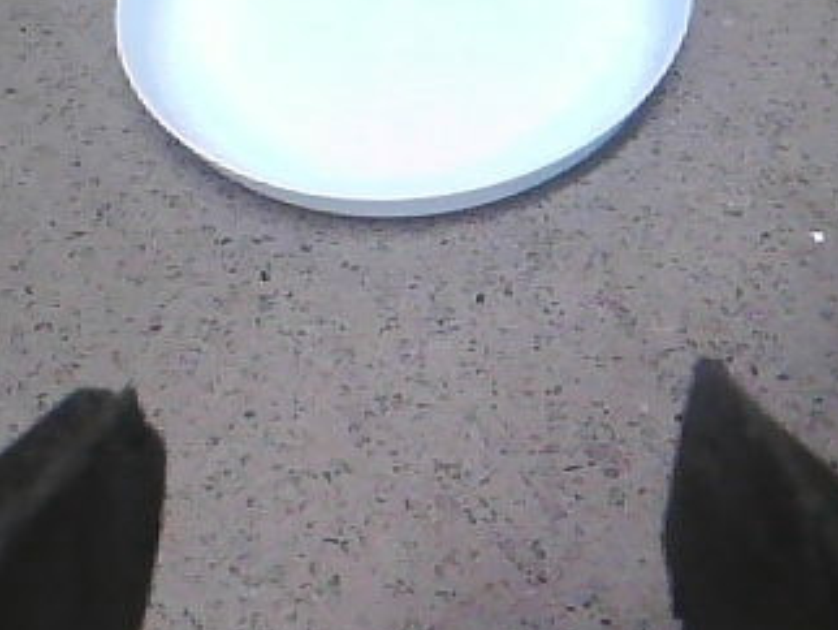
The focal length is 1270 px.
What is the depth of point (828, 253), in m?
0.348
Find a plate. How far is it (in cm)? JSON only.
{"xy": [404, 9], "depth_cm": 41.9}
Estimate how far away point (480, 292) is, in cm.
34.9
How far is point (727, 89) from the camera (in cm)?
38.8
